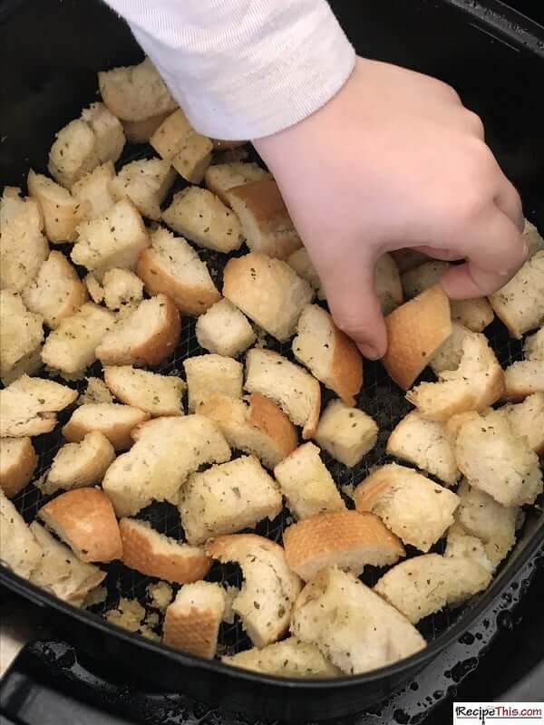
Would the croutons @ <407, 504> go between two walls 40 millimeters apart? Return a boolean.
True
Determine whether the toasted bread cube @ <328, 353> is wider than 30 millimeters. Return a boolean.
False
What is the distance between the camera and the toasted bread cube @ <328, 353>?
Estimated at 420 millimeters.
How wide is the crouton @ <352, 623>, so I know how far to open the claw?
About 24 millimeters, judging by the image.
Could you estimate how far the croutons @ <407, 504> is from the camera?
The camera is 399 millimeters from the croutons @ <407, 504>.
What is the length of the crouton @ <352, 623> at its widest or tallest, whichever is longer?
I make the crouton @ <352, 623> about 37 millimeters.
